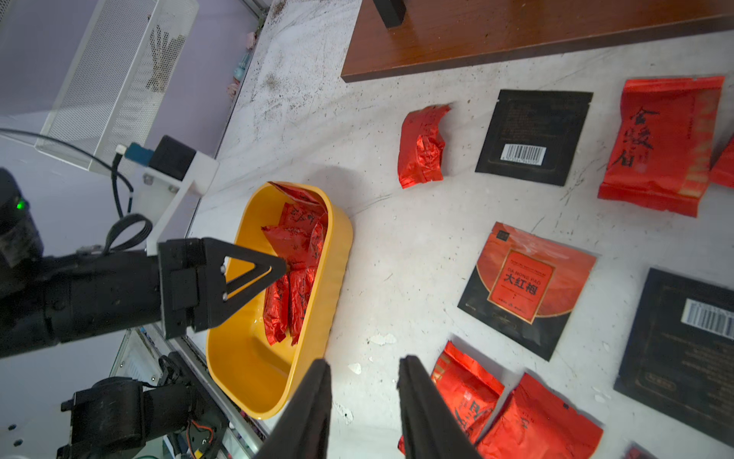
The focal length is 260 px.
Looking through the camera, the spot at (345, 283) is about 0.329m away.
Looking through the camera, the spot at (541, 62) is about 0.267m away.
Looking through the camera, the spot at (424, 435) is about 0.065m away.
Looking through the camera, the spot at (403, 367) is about 0.092m away.
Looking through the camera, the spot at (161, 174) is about 0.207m away.
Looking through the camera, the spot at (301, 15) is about 0.528m away.
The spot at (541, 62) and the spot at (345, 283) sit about 0.314m from each other.
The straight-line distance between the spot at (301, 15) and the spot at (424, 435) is 0.661m.
